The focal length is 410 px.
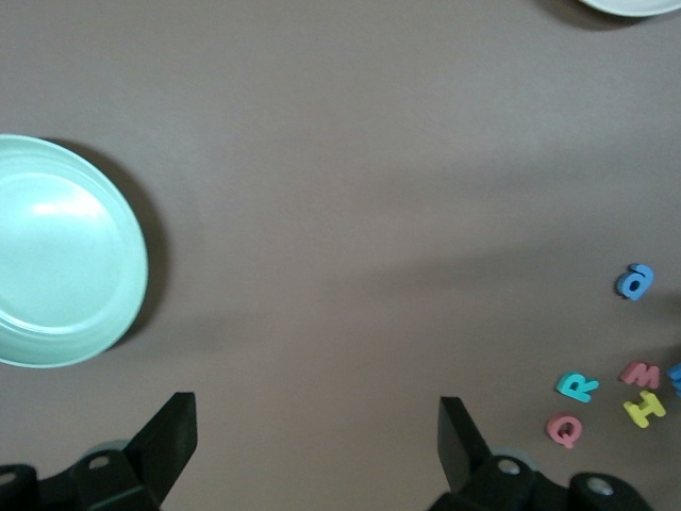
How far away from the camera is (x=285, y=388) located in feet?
1.336

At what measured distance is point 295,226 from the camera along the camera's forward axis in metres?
0.373

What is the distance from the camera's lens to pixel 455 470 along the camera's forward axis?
0.410 feet

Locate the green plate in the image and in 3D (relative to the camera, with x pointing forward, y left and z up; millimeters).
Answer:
[64, 266], at (367, 251, -6)

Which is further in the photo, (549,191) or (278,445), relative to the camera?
(278,445)

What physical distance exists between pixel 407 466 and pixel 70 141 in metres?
0.447

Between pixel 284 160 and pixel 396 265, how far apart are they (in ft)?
0.456

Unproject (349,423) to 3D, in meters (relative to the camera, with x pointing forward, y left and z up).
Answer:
(0.419, -0.006, -0.166)

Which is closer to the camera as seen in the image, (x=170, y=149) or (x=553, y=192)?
(x=170, y=149)

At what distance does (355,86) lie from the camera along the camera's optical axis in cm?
35.0

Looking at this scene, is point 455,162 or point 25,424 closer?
point 455,162

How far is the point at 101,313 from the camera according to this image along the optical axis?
37.5 cm

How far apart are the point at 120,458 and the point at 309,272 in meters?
0.281

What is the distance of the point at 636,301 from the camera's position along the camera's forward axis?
40.4cm

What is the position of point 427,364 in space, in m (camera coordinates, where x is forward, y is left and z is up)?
(0.409, -0.083, -0.104)

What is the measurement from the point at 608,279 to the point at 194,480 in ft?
1.523

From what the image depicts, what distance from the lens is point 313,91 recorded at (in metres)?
0.349

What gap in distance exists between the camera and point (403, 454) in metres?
0.430
